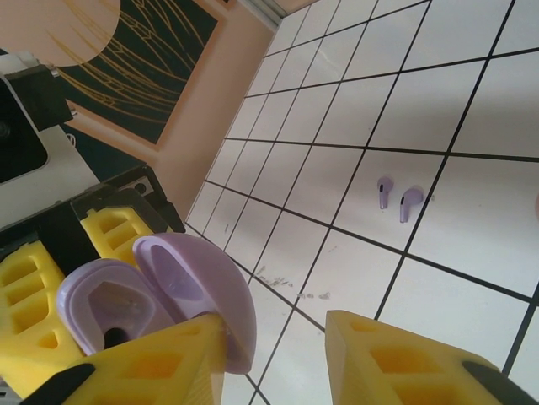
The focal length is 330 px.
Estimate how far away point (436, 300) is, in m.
0.26
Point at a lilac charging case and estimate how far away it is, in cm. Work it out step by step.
Location: (188, 278)
Edge pixels: (62, 284), (253, 309)
Size in the image = sqrt((253 - 62)^2 + (309 - 284)^2) = 193 px
True size ≈ 5.0 cm
Distance = focal length * true size / size in the image = 330 * 5.0 / 193 = 8.5 cm
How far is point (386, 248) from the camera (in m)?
0.32
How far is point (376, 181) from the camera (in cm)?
35.6
